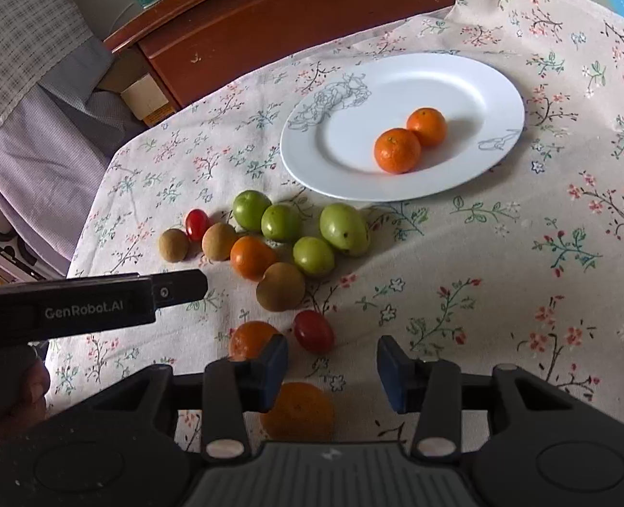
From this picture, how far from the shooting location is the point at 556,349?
14.2cm

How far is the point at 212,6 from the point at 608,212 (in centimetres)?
45.0

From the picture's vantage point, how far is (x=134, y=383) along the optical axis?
0.08 metres

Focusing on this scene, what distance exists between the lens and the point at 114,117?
56.6 cm

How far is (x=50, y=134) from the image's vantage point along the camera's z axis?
497mm

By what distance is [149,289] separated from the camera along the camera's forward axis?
0.15 m

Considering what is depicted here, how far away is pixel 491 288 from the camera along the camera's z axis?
0.578 ft

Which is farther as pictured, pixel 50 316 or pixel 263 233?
pixel 263 233

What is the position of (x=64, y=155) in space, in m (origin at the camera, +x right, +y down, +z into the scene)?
(-0.463, -0.182, 0.535)

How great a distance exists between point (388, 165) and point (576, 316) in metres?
0.15

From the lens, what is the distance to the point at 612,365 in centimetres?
12.3

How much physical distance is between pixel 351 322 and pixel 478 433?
9.3 centimetres

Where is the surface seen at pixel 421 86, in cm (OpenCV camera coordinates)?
(10.0, -15.6, 29.6)

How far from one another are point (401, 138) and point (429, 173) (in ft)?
0.10

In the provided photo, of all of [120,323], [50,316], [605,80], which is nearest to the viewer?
[50,316]

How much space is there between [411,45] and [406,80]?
91 mm

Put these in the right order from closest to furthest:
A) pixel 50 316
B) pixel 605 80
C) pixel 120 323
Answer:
pixel 50 316 → pixel 120 323 → pixel 605 80

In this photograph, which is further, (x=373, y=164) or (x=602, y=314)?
(x=373, y=164)

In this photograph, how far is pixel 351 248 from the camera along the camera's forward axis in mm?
213

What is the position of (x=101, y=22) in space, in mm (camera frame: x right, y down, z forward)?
(-530, -571, 639)

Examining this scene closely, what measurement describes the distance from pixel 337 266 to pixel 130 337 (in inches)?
7.07

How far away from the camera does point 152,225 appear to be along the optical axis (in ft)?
1.11

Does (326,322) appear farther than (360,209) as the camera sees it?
No
